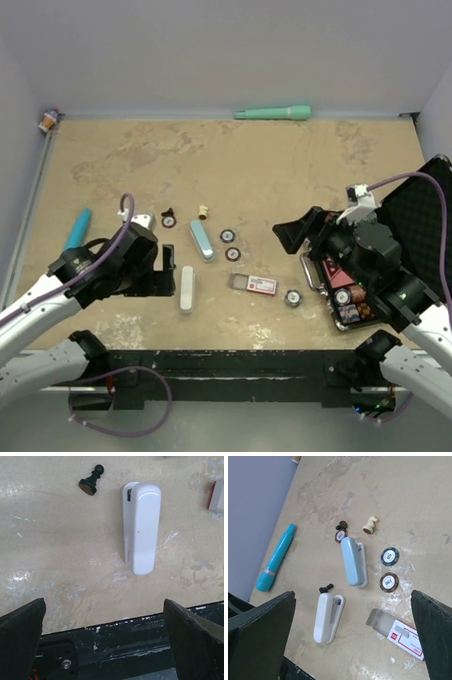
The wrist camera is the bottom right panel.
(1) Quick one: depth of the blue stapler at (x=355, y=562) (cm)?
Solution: 40.7 cm
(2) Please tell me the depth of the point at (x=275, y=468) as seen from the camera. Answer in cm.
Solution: 82.0 cm
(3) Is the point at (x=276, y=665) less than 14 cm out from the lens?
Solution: yes
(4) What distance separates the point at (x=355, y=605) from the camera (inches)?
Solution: 16.8 in
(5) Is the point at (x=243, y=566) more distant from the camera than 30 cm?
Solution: yes
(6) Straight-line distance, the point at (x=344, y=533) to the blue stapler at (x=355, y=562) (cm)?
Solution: 13.0 cm
